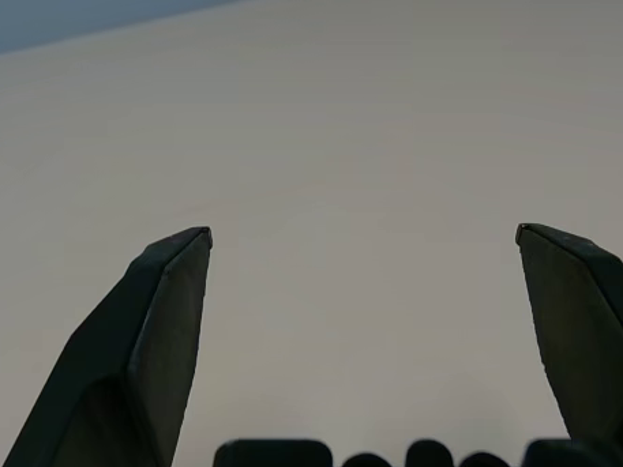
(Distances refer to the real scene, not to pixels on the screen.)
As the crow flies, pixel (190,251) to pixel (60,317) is 20 cm.
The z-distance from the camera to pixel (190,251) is 11 cm.
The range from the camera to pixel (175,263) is 10 cm.
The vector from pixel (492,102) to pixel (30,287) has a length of 36 cm.
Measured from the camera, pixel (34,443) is 7 cm away.
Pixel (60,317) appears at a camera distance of 28 cm.
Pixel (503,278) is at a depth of 28 cm.
